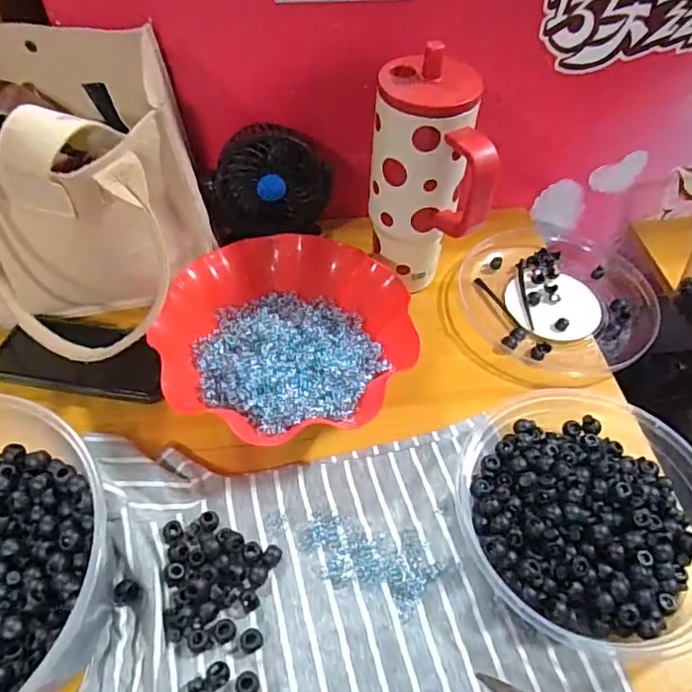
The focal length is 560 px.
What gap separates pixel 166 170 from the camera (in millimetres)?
463

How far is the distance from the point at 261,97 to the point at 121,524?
43.9 centimetres

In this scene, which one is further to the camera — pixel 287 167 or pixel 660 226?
pixel 660 226

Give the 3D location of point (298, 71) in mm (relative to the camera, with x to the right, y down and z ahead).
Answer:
(-49, -284, 586)

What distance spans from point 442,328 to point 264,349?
0.194 m

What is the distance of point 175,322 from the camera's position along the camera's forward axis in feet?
1.693

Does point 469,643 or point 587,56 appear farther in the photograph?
point 587,56

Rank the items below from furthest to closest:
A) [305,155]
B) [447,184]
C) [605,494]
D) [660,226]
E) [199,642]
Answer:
1. [660,226]
2. [305,155]
3. [447,184]
4. [605,494]
5. [199,642]

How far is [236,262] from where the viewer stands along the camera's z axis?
559 mm

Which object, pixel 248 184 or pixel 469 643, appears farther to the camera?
pixel 248 184

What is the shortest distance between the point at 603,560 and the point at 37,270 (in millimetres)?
506

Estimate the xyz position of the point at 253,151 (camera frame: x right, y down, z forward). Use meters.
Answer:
(-0.089, -0.188, 0.547)

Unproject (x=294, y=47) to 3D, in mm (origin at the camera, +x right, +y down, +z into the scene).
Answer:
(-52, -301, 569)

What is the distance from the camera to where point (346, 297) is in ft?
1.830

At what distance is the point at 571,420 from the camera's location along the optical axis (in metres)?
0.489

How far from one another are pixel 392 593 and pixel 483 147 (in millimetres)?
351

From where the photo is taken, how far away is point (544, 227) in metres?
0.729

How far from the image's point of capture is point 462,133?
457 mm

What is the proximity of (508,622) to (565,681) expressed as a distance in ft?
0.163

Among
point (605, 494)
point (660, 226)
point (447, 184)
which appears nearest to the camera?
point (605, 494)

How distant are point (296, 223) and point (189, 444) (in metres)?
0.253

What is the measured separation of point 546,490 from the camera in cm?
42.7

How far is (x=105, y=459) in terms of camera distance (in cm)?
46.8
